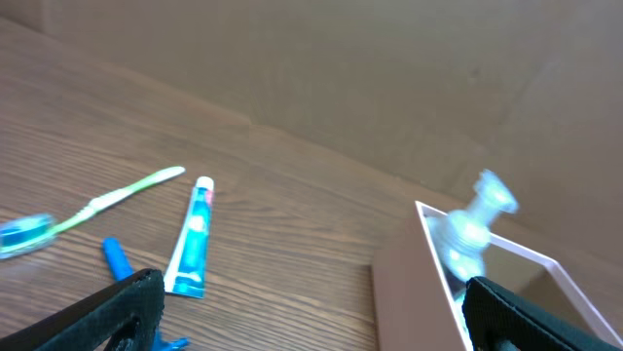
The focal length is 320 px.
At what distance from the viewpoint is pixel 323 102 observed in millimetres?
576

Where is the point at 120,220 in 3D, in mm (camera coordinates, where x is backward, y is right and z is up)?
(-289, -177, -41)

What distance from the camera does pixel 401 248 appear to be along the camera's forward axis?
326mm

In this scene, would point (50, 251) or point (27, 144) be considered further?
point (27, 144)

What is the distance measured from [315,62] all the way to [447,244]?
0.382 m

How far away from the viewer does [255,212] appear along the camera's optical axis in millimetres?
377

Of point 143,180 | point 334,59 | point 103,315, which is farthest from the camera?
point 334,59

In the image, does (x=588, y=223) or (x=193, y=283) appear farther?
(x=588, y=223)

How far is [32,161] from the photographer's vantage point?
30.3 cm

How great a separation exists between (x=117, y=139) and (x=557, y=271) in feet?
1.745

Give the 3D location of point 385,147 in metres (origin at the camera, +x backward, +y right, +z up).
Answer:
(-0.622, 0.145, 0.056)

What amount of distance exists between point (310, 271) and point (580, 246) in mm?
769

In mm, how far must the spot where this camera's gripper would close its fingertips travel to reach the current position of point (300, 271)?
243

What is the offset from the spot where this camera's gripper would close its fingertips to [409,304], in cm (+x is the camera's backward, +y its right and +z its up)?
(-17.7, 8.5, -7.7)

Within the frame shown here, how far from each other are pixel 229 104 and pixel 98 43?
9.30 inches

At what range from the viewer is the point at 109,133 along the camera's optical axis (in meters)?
0.385

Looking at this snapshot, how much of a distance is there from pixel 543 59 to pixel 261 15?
0.481 meters

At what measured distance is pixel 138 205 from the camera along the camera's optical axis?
0.313 m

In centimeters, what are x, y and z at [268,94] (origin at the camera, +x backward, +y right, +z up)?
(-57.1, -8.0, 14.9)

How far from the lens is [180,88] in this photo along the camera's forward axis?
1.862ft

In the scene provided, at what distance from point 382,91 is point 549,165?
1.270 feet

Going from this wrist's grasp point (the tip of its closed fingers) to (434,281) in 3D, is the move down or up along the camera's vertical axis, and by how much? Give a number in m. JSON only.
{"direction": "down", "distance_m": 0.050}

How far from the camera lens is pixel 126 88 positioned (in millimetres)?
491

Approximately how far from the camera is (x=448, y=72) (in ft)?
1.791

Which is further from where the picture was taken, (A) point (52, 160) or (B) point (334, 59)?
(B) point (334, 59)

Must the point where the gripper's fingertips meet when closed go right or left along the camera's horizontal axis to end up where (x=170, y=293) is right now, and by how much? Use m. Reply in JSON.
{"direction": "left", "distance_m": 0.112}

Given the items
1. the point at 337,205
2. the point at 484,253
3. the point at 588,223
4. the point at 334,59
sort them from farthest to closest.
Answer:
the point at 588,223
the point at 334,59
the point at 337,205
the point at 484,253
